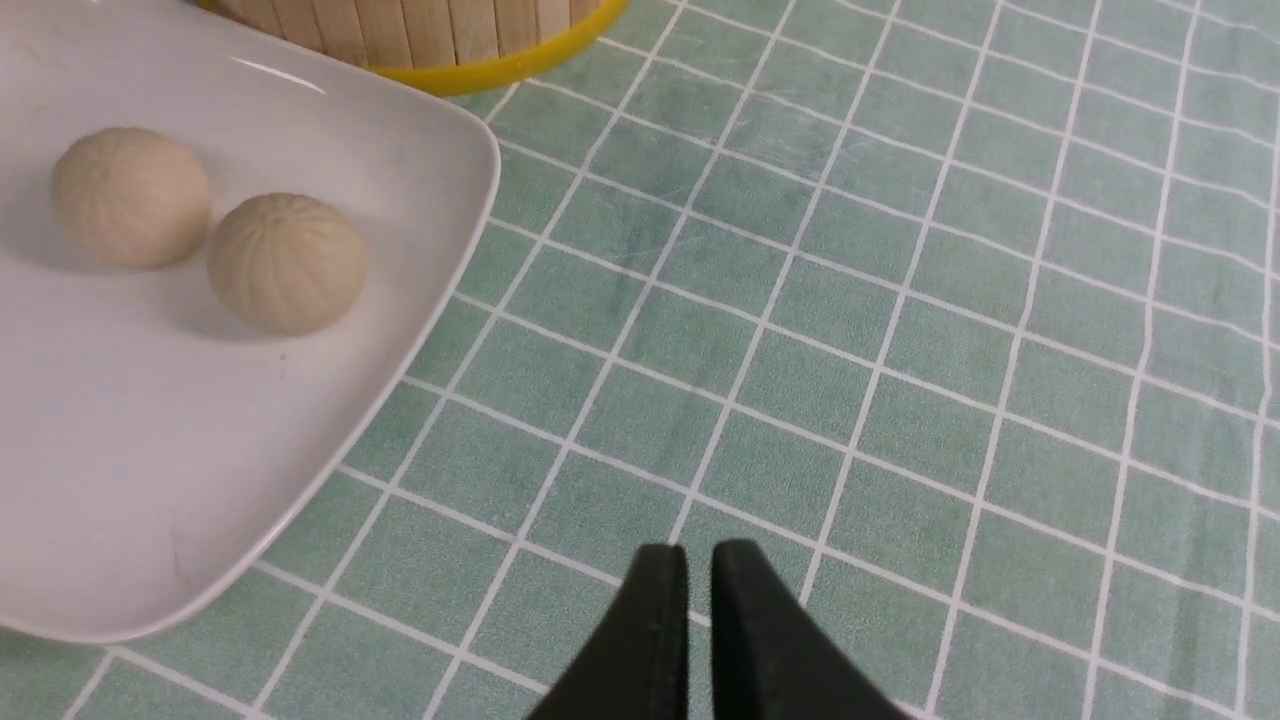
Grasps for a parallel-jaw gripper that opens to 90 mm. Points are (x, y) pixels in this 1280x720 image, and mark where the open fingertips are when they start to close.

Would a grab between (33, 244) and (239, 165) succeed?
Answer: Yes

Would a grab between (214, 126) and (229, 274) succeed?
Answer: No

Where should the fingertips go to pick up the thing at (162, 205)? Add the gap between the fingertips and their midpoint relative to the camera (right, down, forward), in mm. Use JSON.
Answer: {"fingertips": [[34, 273], [247, 155]], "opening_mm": 88, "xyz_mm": [-196, -63, 348]}

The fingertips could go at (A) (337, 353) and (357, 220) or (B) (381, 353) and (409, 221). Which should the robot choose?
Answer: A

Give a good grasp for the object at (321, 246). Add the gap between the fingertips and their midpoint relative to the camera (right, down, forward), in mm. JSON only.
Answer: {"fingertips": [[195, 321], [393, 245]], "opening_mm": 74, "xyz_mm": [-133, -35, 336]}

